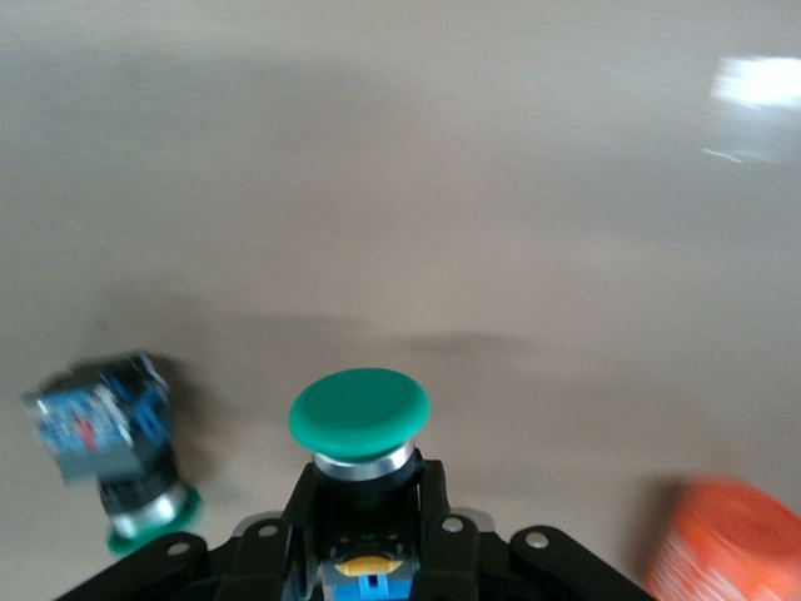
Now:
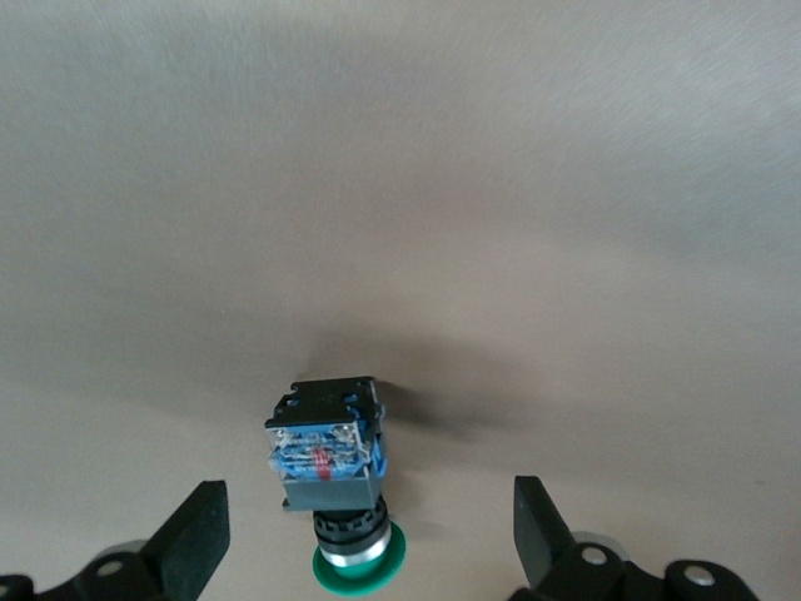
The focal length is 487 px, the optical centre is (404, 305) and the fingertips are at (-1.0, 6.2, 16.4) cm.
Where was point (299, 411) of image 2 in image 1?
[60, 384]
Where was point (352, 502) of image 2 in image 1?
[121, 468]
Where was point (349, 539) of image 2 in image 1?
[131, 504]
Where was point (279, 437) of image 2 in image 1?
[37, 410]
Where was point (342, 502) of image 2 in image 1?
[112, 469]
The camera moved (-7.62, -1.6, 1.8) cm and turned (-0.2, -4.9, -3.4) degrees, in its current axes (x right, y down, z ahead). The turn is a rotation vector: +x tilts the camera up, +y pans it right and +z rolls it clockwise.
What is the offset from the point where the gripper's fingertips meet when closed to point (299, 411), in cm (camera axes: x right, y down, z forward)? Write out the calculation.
In image 1: (60, 384)
Lens distortion: small
Corrected for the turn = (60, 384) rotated by (0.2, 4.9, 3.4) degrees = (115, 360)
Disparity in x = 115 - 299 = -184 px
Pixels from centre = 115 - 404 = -289 px
Depth = (focal length · move right - pixels from centre · move ahead) / disparity = (487 · (-7.62) - (-289) · 1.8) / (-184) = (-3710.94 - (-520.2)) / (-184) = -3190.74 / (-184) = 17.3 cm
Right of the camera = (x - centre x) · depth / focal length = (299 - 404) · 17.3 / 487 = -3.7 cm
Down from the camera = (y - centre y) · depth / focal length = (411 - 305) · 17.3 / 487 = 3.8 cm
From the fingertips = (right, down, depth) - fingertips = (-3.7, 3.8, 17.3) - (-1.0, 6.2, 16.4) = (-2.7, -2.4, 0.9) cm
Is that point where the fingertips would close? no
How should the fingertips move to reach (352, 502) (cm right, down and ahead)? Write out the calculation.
In image 1: (121, 468)
Lens distortion: small
Corrected for the turn = (121, 468) rotated by (0.2, 4.9, 3.4) degrees = (166, 444)
Disparity in x = 166 - 352 = -186 px
Pixels from centre = 166 - 404 = -238 px
Depth = (focal length · move right - pixels from centre · move ahead) / disparity = (487 · (-7.62) - (-238) · 1.8) / (-186) = (-3710.94 - (-428.4)) / (-186) = -3282.54 / (-186) = 17.6 cm
Right of the camera = (x - centre x) · depth / focal length = (352 - 404) · 17.6 / 487 = -1.9 cm
Down from the camera = (y - centre y) · depth / focal length = (502 - 305) · 17.6 / 487 = 7.1 cm
From the fingertips = (right, down, depth) - fingertips = (-1.9, 7.1, 17.6) - (-1.0, 6.2, 16.4) = (-0.9, 0.9, 1.2) cm
Is that point where the fingertips would close? maybe
